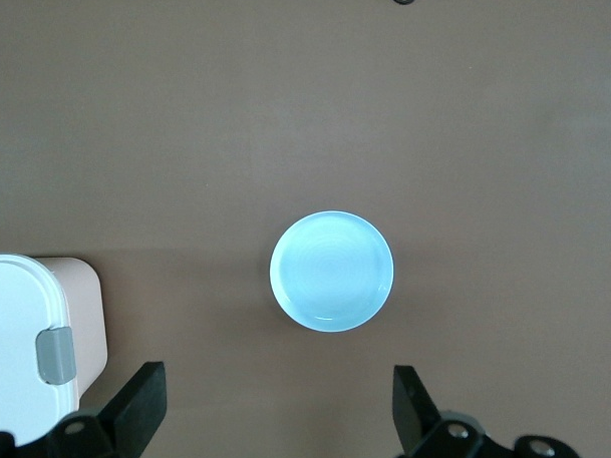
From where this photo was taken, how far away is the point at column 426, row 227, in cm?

59.0 cm

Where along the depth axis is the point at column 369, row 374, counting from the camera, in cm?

61.1 cm

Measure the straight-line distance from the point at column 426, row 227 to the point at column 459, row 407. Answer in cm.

29.8 cm

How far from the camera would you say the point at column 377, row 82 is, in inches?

22.4 in

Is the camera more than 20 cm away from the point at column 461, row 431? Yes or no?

No

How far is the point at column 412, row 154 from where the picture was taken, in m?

0.579 m

